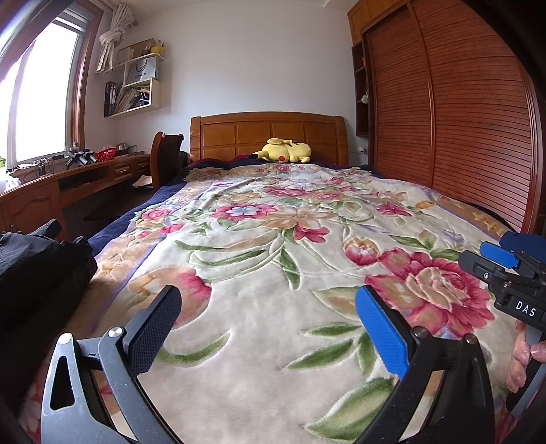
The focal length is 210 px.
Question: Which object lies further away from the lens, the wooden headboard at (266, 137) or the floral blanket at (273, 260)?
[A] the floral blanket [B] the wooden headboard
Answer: B

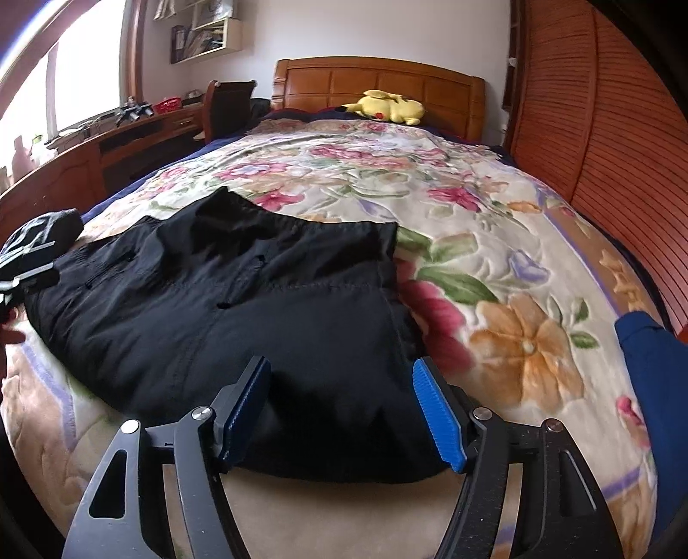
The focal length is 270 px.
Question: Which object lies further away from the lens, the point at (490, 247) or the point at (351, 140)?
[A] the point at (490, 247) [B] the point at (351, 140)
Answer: B

